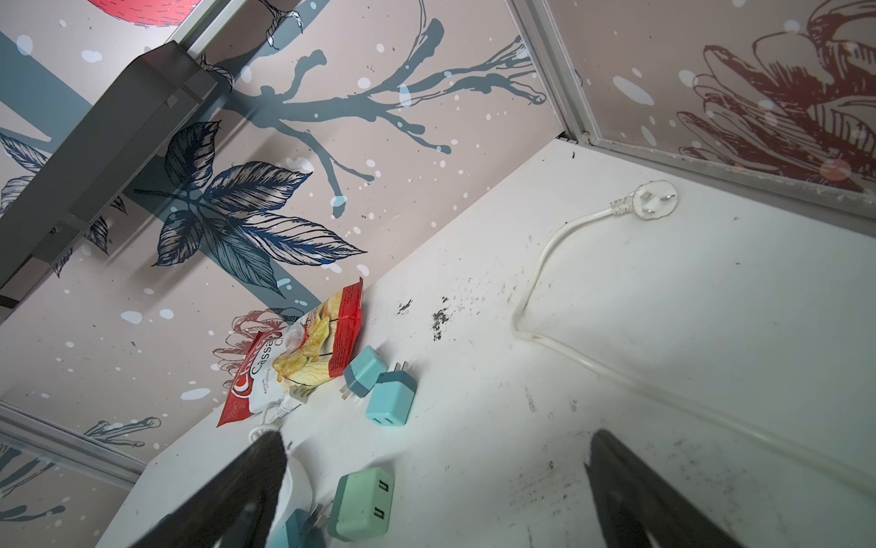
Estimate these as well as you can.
In the camera image, which side of the green plug seen at [363, 497] is the hand on: right or left? -> Right.
Looking at this image, is the blue plug seen at [393, 391] to the left of the gripper? Reply YES or NO. -> YES.
To drag the blue plug seen at [393, 391] across to the green plug seen at [363, 497], does it go up or down in the image? -> Down.
